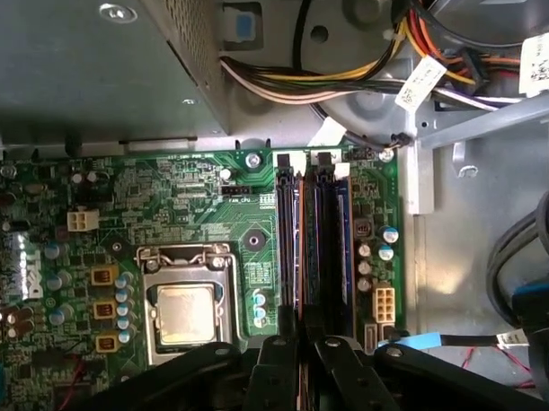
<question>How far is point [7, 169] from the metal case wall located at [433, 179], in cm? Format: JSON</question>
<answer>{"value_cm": 24.0}</answer>
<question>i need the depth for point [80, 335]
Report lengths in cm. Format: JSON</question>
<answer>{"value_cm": 19.3}</answer>
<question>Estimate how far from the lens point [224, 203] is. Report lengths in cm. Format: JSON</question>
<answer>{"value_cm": 19.3}</answer>
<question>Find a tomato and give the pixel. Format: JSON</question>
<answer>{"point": null}</answer>
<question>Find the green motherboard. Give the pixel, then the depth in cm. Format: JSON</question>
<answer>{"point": [180, 188], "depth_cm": 19.2}</answer>
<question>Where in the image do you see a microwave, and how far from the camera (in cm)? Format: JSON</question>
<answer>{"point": null, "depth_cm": null}</answer>
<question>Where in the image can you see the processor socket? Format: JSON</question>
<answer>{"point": [185, 314]}</answer>
